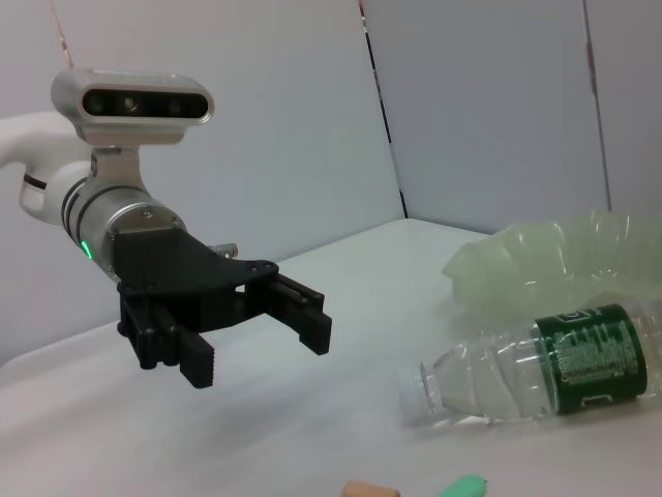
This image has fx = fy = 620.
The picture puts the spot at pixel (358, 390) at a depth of 20 inches.
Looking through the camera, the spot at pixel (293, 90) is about 35 inches away.
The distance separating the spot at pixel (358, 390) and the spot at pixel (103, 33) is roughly 22 inches.
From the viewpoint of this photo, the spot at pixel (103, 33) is 31 inches away.
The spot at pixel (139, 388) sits 24 inches from the camera.
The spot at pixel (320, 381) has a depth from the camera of 21 inches.
